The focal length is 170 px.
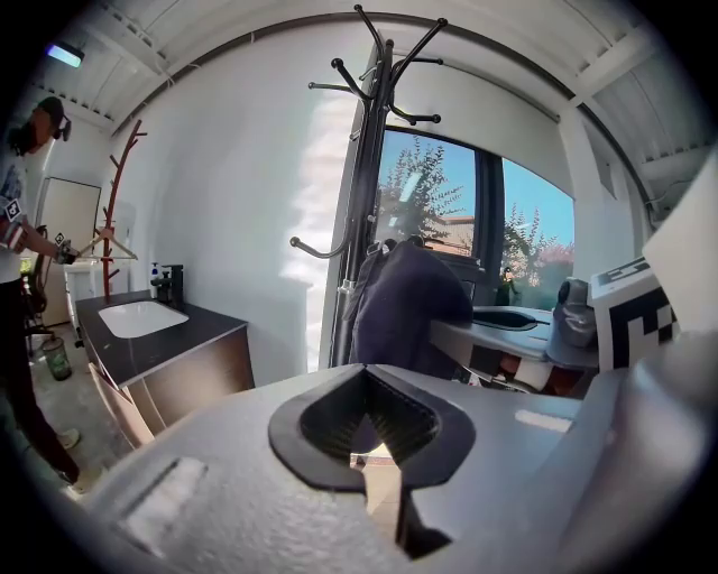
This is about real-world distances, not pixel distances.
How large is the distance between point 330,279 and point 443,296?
0.44m

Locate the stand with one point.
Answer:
(365, 203)

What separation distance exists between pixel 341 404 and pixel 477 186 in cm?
115.2

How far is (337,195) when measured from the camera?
51.5 cm

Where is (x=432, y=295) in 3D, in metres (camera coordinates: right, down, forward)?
(0.058, 0.009, 0.133)

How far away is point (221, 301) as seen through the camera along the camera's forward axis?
0.56 m

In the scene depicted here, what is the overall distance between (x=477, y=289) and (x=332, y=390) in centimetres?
98.0

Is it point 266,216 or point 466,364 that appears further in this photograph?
point 266,216

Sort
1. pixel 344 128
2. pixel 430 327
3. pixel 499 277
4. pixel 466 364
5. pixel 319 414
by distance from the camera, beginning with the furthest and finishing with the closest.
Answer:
pixel 499 277
pixel 344 128
pixel 430 327
pixel 466 364
pixel 319 414

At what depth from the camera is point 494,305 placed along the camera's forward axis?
751 millimetres

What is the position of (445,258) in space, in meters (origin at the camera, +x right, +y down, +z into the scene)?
(0.419, -0.133, 0.788)

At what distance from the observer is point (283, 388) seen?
72 mm

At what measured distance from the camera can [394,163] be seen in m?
0.78

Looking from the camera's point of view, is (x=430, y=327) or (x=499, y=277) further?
(x=499, y=277)

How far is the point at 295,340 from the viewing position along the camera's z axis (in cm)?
56.7

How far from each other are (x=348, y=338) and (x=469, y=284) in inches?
33.51

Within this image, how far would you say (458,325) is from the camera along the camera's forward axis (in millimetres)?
113

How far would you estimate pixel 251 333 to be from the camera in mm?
570
